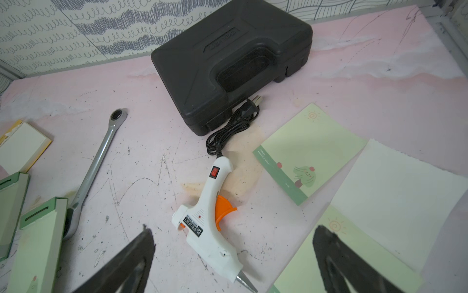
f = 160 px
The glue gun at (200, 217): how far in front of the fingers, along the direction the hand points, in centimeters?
8.1 cm
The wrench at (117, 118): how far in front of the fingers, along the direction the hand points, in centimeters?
25.7 cm
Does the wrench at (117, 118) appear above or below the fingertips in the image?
above
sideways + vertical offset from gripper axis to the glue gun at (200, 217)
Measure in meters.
0.040 m to the left / 0.079 m down
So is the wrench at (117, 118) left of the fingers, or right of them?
left
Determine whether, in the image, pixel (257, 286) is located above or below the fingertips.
below
